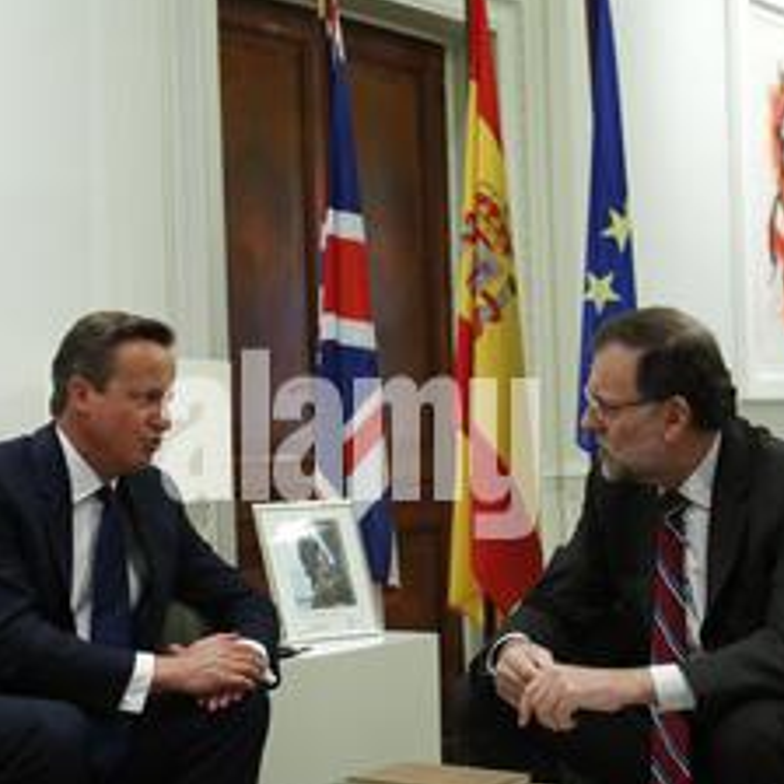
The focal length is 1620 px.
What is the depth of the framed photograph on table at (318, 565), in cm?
352.1
